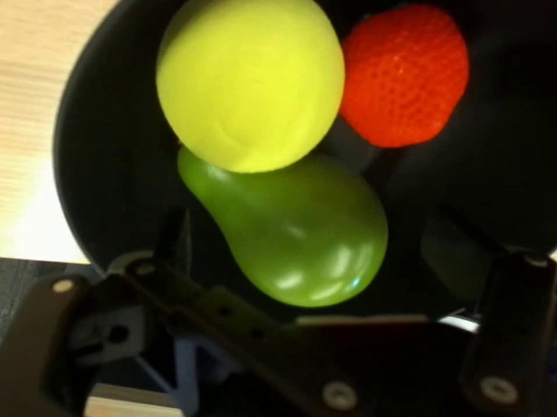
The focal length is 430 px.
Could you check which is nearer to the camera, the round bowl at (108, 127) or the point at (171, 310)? The point at (171, 310), it seems.
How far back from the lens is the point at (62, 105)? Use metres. The point at (62, 105) sits about 0.103 m away.
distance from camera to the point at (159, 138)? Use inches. Maybe 6.6 in.
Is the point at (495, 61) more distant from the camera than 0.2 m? No
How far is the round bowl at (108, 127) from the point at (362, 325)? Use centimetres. Estimated: 9.8 cm.
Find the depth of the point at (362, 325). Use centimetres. The camera is 9.5 cm from the point at (362, 325).
